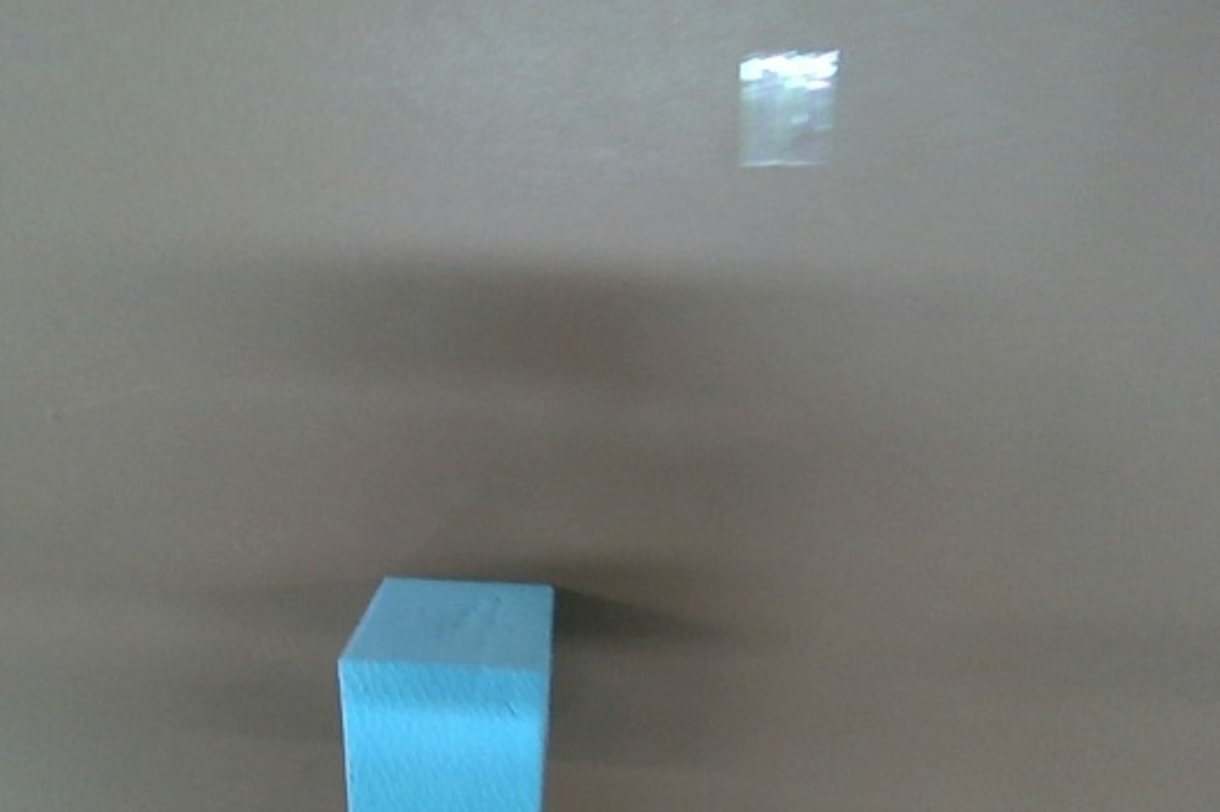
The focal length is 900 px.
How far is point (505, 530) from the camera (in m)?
0.31
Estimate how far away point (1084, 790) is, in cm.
33.4
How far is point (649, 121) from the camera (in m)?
0.26
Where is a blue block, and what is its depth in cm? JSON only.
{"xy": [450, 706], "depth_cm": 24.6}
